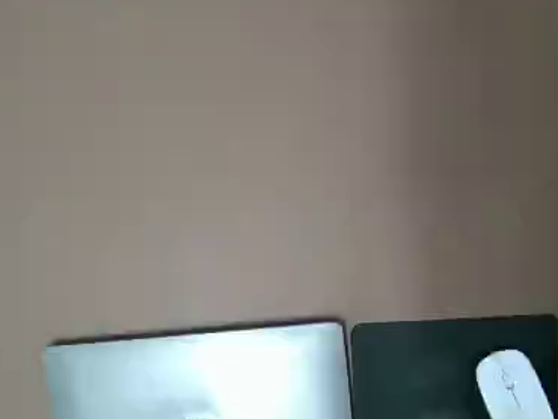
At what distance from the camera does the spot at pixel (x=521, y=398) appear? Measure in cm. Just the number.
54.1
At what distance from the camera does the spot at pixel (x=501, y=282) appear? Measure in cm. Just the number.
55.6
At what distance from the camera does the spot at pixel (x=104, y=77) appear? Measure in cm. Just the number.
58.6
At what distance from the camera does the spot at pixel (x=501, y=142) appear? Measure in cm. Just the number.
54.7
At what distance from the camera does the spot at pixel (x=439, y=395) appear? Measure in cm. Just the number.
56.8
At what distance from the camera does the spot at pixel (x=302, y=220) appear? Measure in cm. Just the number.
57.4
